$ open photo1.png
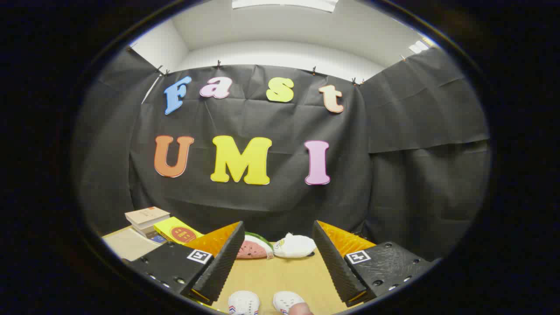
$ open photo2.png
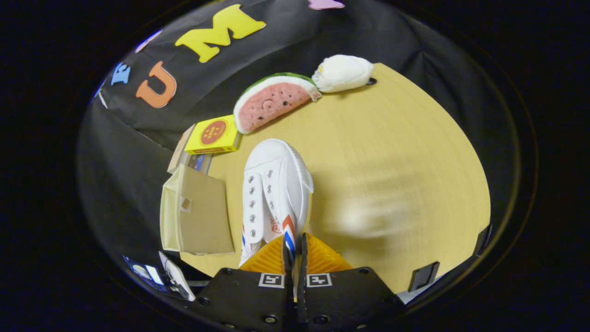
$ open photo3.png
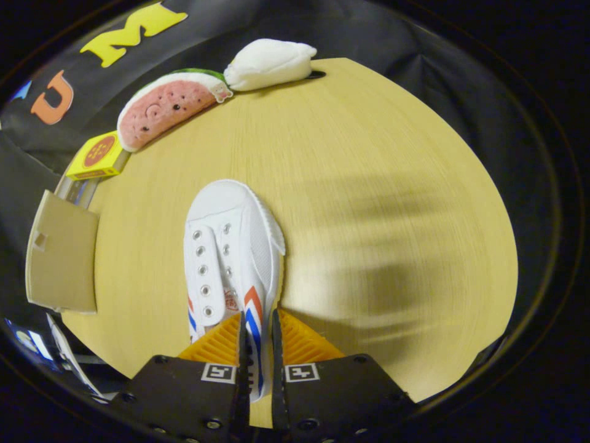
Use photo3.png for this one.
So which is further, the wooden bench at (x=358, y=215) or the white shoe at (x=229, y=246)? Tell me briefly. It's the wooden bench.
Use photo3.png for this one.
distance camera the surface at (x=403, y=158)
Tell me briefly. I'd estimate 0.190m.
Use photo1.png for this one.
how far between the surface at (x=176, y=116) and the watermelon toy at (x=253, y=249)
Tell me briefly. It comes to 1.101m.
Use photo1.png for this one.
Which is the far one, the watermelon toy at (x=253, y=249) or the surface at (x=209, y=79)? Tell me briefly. It's the surface at (x=209, y=79).
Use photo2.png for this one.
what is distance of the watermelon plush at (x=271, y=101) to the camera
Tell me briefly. Roughly 0.393m.
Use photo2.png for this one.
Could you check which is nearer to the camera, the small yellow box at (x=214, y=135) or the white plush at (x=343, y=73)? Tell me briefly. Closer: the white plush
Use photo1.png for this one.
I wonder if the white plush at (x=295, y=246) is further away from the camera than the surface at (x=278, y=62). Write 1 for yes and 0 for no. 0
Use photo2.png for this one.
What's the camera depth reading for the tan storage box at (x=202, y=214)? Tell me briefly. It's roughly 0.309m from the lens.
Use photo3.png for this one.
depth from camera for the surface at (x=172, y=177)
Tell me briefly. The camera is 0.267m from the surface at (x=172, y=177).
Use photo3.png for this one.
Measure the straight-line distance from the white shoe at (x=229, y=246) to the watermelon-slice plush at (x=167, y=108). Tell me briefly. Around 0.374m.
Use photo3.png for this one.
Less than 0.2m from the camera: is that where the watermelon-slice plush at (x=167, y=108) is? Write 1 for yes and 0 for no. 0
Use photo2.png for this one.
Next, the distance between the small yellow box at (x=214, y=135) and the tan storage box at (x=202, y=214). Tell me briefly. Looks like 0.362m.
